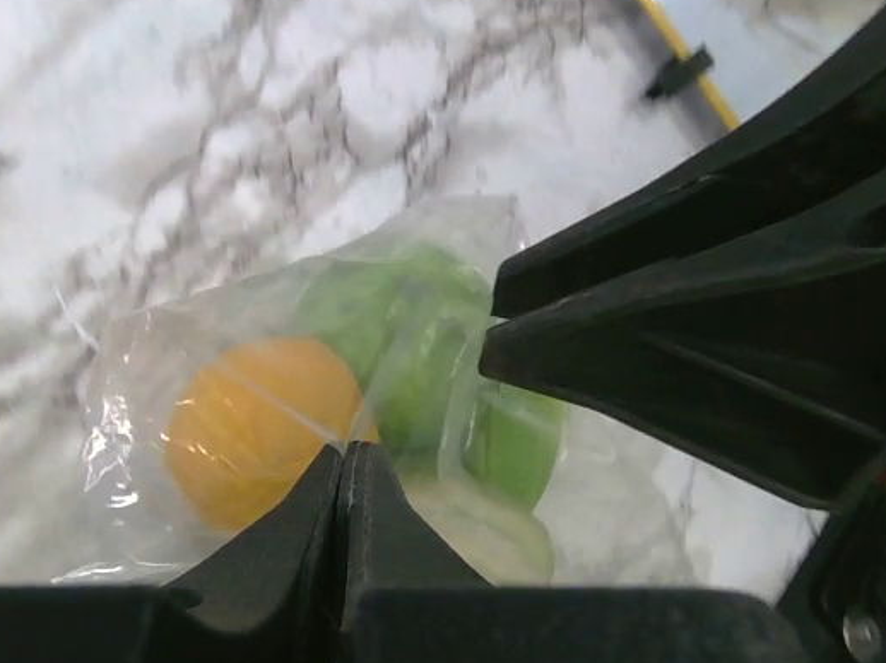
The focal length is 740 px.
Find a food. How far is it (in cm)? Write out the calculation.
Position in the image: (269, 404)
Opposite edges: (176, 479), (346, 365)
Apparent size = √((346 - 176)² + (479 - 365)²) = 205 px
Real size ≈ 5.7 cm
Depth = focal length · real size / apparent size = 740 · 5.7 / 205 = 20.6 cm
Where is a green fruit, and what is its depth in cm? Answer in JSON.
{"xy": [512, 446], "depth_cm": 22.2}
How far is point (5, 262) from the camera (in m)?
0.260
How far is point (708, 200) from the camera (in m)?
0.156
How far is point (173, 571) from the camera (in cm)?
25.9
